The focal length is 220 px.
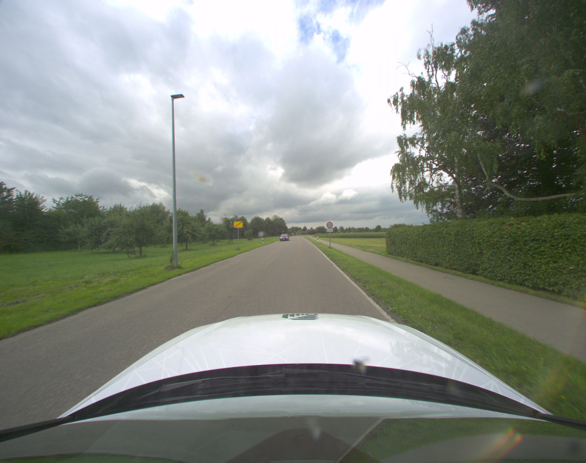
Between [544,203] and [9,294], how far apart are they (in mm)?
19680

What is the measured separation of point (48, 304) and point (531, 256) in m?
13.6

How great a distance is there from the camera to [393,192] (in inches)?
669

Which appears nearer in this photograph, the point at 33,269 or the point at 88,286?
the point at 88,286

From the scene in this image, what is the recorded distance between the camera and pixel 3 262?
805 inches

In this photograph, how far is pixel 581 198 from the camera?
24.1ft

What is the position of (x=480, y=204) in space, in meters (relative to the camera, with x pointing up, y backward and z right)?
(1.64, -14.06, 11.74)

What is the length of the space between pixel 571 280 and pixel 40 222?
59396 millimetres

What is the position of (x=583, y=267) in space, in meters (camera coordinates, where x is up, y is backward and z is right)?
(-0.93, -5.59, 7.31)

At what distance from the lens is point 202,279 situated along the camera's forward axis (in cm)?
740

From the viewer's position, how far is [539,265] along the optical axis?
665 centimetres

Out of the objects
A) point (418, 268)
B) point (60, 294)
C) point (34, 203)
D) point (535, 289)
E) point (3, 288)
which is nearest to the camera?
point (60, 294)

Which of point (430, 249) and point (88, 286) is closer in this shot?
point (88, 286)

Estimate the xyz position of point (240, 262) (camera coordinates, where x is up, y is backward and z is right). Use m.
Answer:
(-1.68, -11.45, -2.95)

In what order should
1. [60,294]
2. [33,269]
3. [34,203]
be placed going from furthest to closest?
[34,203] → [33,269] → [60,294]

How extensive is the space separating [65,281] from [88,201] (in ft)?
169

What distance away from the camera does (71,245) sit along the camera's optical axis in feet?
133

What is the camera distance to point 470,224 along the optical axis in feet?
32.2

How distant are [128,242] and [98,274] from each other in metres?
13.2

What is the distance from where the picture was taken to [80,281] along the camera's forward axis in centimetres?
805

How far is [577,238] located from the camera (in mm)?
5773

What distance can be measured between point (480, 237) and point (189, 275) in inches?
459

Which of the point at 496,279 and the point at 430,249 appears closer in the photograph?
the point at 496,279
